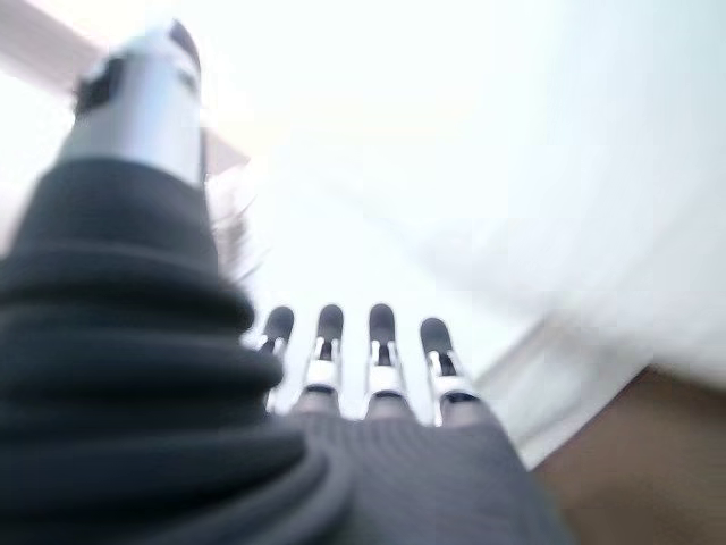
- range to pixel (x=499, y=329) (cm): 36.9
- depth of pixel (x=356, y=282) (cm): 57.8
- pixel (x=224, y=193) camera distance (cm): 154.6
